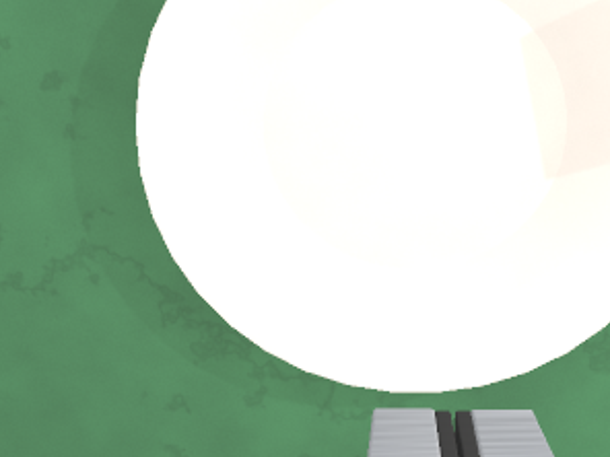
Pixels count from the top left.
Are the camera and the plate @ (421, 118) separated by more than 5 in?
yes

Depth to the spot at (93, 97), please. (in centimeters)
29.4 cm

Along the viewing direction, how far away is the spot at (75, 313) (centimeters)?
32.4 cm

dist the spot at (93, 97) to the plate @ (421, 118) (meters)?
0.104 m

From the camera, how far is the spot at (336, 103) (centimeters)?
28.4 cm

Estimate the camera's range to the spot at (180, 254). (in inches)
11.4 in

